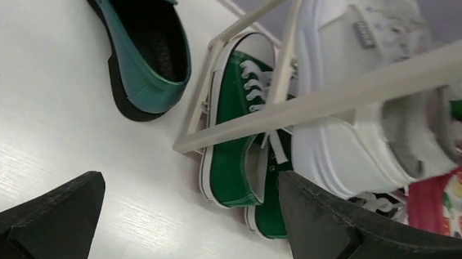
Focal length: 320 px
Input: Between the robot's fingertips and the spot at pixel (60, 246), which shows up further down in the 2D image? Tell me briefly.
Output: In the 2D image, the spot at pixel (60, 246) appears further down.
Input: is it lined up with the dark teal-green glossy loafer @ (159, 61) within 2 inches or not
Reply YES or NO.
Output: NO
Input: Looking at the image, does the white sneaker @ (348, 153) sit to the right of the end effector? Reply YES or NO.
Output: YES
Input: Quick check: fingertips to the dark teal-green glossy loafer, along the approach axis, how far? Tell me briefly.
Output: That'd be 8.9 inches.
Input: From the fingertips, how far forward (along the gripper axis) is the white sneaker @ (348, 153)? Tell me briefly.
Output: Still 2.3 inches.
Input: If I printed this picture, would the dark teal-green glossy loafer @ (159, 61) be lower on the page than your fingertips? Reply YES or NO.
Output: NO.
